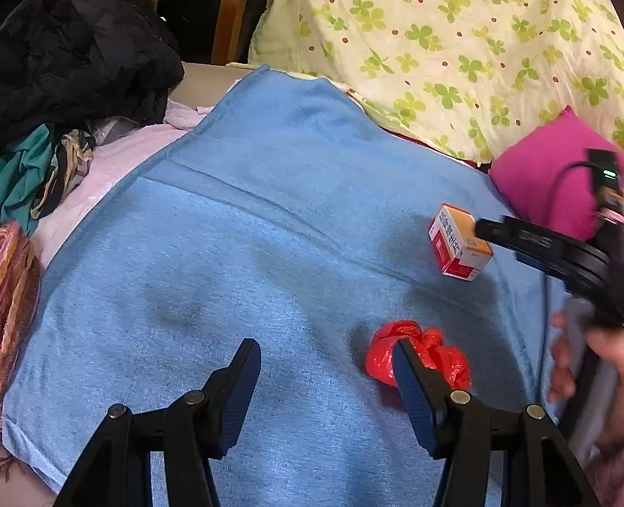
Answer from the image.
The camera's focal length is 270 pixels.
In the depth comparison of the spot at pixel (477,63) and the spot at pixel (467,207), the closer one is the spot at pixel (467,207).
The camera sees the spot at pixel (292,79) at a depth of 21.3 in.
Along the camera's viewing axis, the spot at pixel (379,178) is 16.6 in out.
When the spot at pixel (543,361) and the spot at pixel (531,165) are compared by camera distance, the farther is the spot at pixel (531,165).
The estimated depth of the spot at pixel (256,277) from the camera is 9.4 in.
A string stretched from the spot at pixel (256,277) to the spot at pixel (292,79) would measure 20.6 in.
